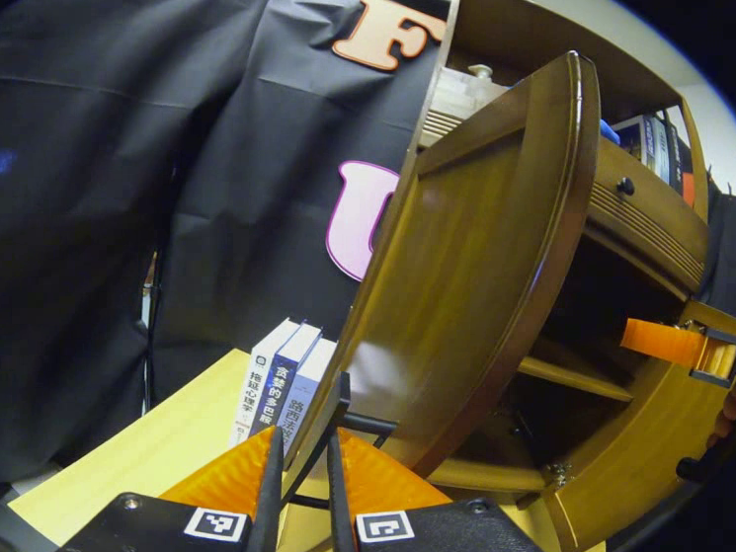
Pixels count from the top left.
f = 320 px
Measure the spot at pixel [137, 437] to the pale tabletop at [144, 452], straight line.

3.6 cm

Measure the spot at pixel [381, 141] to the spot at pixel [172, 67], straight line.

44.3 cm

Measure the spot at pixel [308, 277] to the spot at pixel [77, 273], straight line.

47.8 cm

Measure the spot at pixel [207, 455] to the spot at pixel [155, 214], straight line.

48.3 cm

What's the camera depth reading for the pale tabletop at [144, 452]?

32.4 cm

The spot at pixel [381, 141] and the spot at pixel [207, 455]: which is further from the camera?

the spot at pixel [381, 141]

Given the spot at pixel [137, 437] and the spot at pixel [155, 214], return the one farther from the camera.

the spot at pixel [155, 214]

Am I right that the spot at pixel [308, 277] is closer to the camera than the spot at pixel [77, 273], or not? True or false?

false

